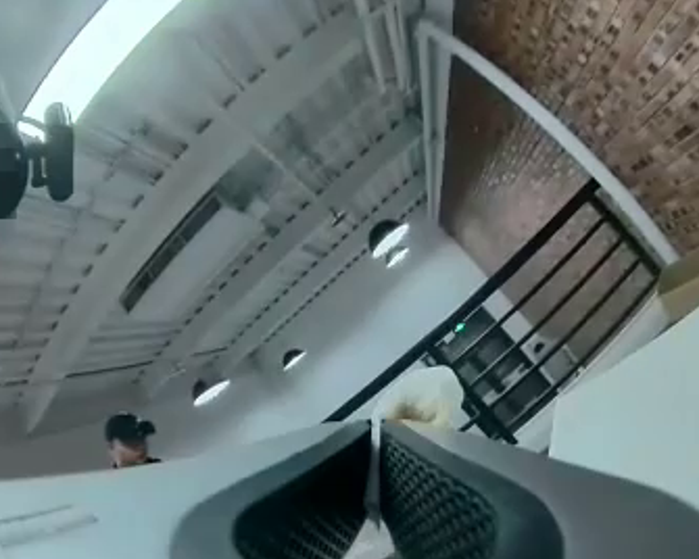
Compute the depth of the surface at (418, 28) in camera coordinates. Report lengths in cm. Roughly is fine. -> Around 169 centimetres.
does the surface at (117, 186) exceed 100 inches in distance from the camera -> No.
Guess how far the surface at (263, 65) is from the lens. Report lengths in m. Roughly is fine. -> Around 1.79 metres.
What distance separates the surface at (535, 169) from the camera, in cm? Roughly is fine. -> Around 210 centimetres.
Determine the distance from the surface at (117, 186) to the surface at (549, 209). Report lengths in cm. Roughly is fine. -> Around 323 centimetres.
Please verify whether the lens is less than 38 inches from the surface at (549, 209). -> No.
